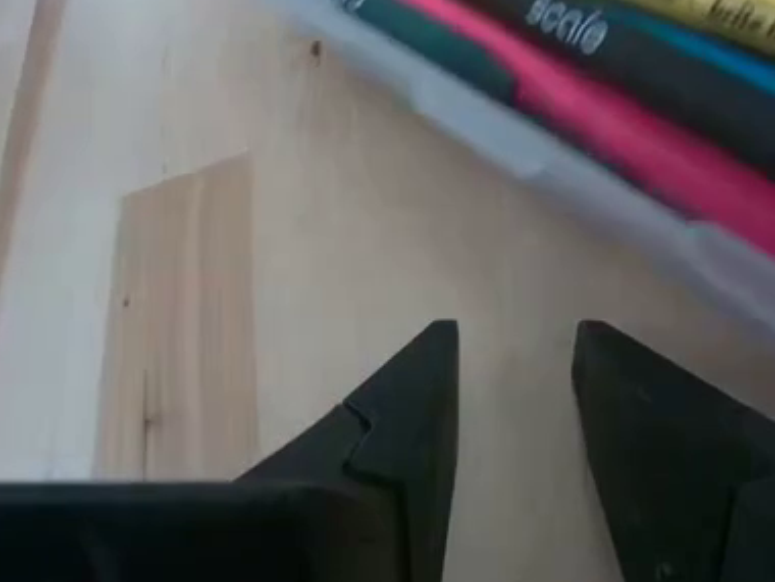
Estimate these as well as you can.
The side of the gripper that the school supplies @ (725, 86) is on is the right.
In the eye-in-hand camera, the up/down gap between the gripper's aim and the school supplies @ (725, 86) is 0.04 meters up.
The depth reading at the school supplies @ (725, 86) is 0.09 meters.
